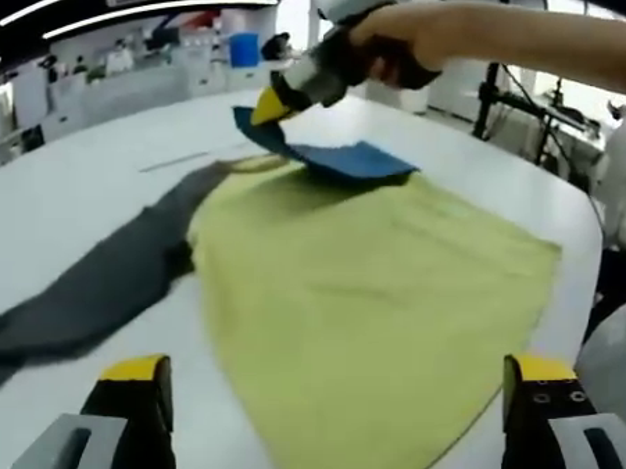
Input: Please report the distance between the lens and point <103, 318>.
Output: 7.6 in
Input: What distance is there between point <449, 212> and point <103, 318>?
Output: 14.9 in
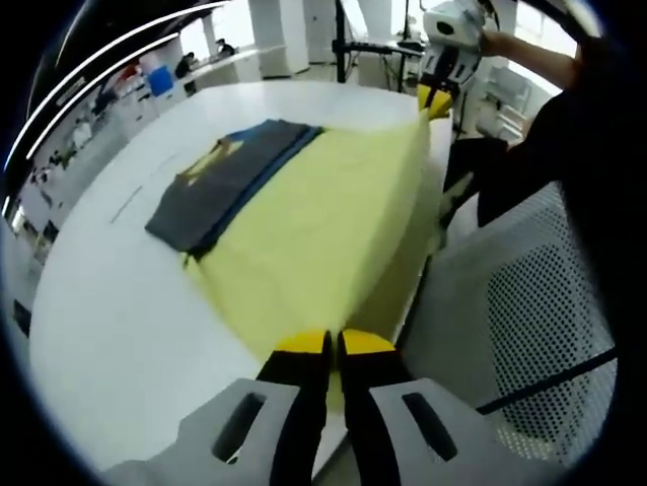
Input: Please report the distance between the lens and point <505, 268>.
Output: 4.9 in
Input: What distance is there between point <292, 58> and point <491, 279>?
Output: 180.7 in
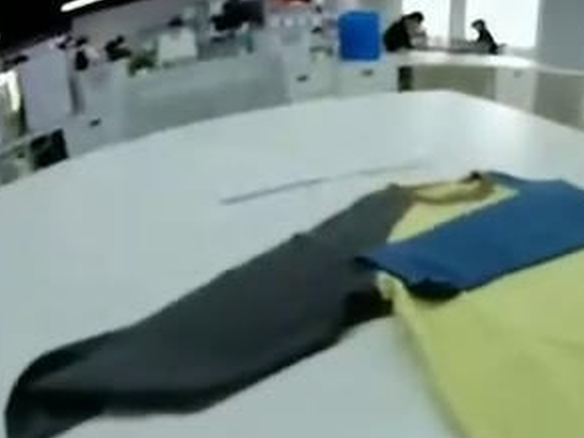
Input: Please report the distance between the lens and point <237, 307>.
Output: 12.4 in
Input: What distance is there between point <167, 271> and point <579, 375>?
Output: 13.7 in
